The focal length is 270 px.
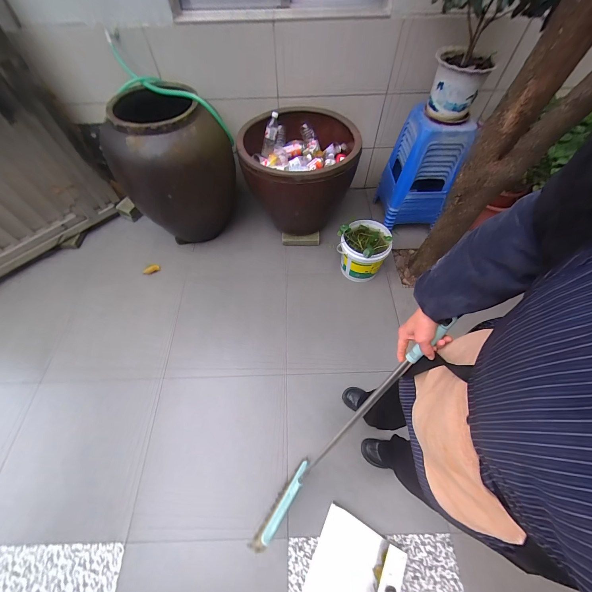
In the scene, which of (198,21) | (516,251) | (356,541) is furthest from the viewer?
(198,21)

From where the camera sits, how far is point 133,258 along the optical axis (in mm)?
1662

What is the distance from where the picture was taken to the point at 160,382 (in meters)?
1.27

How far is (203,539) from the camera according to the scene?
0.98 meters

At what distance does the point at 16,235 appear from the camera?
4.919 ft

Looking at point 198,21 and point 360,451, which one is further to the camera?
point 198,21

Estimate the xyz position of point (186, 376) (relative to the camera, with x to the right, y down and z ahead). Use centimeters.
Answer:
(-51.8, 38.2, 127.7)

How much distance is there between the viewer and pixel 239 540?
0.97 m

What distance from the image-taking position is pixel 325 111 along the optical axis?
1492mm

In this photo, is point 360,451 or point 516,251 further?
point 360,451

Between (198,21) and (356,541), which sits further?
(198,21)

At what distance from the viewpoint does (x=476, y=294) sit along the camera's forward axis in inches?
16.80

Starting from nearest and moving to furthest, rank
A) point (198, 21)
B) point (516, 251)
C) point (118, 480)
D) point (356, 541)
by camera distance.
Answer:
point (516, 251) < point (356, 541) < point (118, 480) < point (198, 21)

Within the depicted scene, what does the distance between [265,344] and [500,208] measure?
140.1 cm

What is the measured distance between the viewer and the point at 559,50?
2.309ft

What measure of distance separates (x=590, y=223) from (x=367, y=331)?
4.041 feet

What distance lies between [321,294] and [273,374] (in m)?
0.53

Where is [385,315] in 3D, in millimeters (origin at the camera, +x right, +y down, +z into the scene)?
(480, 105, 1441)

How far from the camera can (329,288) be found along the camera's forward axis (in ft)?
5.08

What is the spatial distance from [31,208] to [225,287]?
3.690ft

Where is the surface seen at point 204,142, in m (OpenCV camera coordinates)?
(-0.459, -0.774, 1.353)

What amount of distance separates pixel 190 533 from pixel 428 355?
1111 mm

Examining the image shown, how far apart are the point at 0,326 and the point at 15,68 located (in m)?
1.26
